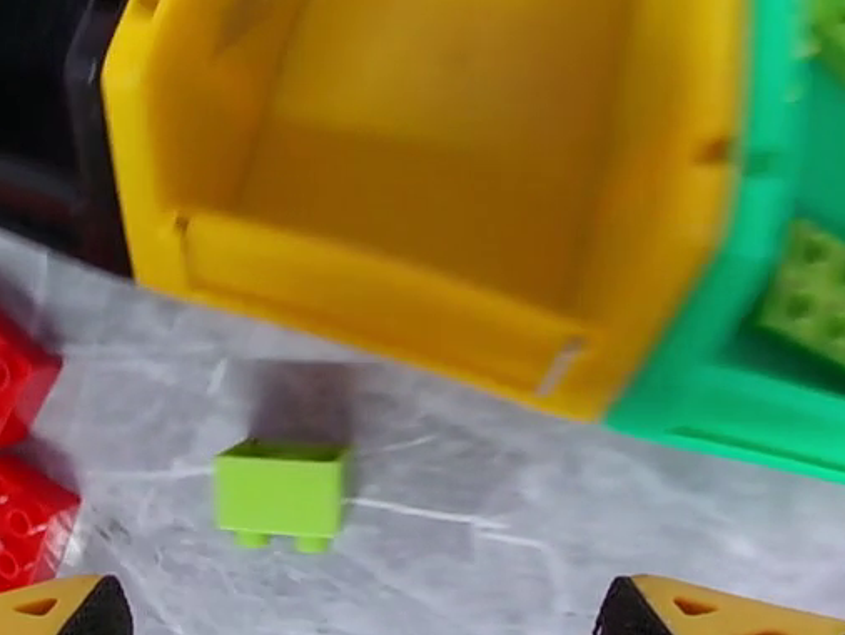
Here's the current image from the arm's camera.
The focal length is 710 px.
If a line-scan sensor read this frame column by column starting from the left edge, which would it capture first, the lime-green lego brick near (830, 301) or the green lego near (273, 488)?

the green lego

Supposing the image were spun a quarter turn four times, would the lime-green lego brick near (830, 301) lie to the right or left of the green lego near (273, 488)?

right

